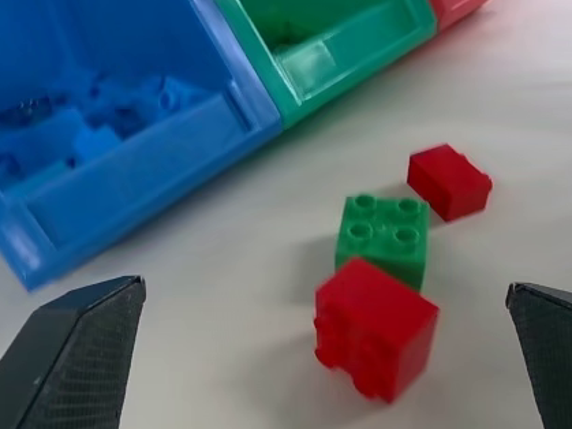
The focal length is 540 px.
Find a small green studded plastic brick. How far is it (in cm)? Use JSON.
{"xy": [385, 231], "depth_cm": 20.3}
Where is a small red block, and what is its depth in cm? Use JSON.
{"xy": [376, 324], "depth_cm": 15.9}
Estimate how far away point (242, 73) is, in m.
0.235
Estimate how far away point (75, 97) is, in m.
0.291
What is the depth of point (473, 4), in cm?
32.5
